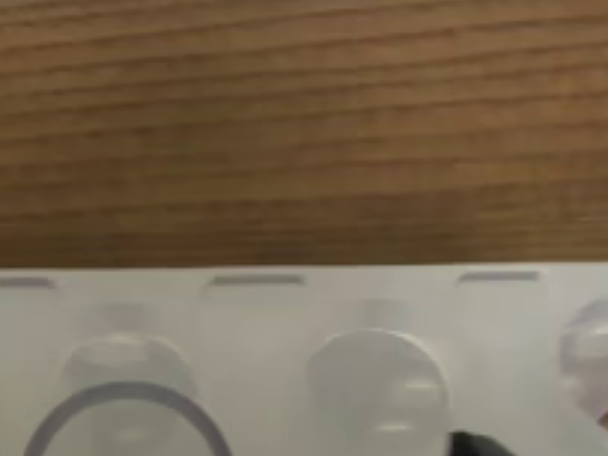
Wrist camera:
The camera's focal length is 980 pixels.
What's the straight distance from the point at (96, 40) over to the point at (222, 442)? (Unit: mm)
155 mm
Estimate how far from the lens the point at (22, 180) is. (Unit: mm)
234 mm
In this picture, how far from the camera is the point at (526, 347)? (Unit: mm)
140 mm
